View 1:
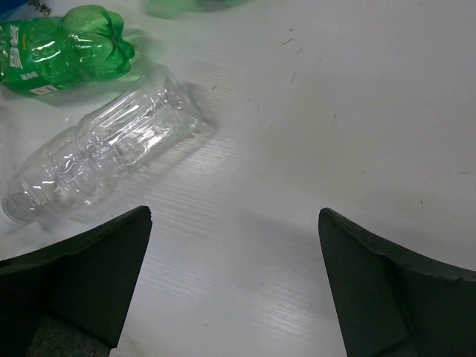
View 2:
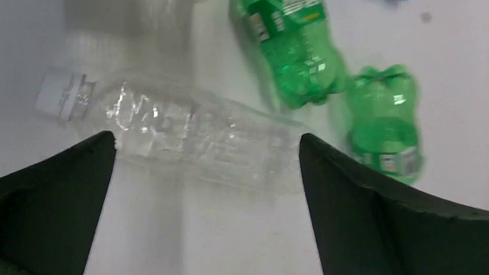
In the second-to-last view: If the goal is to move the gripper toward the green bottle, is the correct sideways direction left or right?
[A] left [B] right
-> [A] left
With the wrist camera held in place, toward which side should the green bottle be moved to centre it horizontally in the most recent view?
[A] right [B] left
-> [B] left
